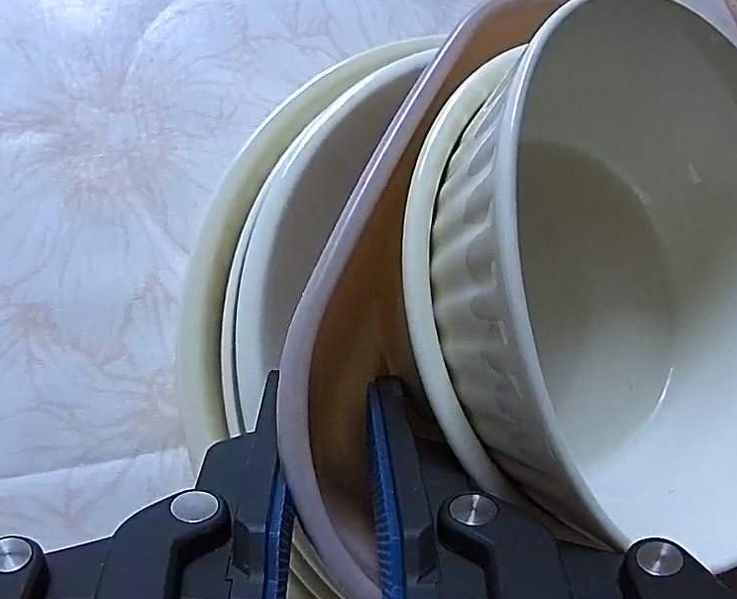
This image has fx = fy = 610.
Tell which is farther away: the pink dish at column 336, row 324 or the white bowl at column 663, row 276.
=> white bowl
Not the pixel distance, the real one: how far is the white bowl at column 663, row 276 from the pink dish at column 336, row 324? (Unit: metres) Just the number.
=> 0.101
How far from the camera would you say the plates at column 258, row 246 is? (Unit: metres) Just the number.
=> 0.135
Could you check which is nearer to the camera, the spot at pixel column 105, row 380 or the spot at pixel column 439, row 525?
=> spot at pixel column 439, row 525
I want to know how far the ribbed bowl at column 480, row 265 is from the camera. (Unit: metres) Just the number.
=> 0.083
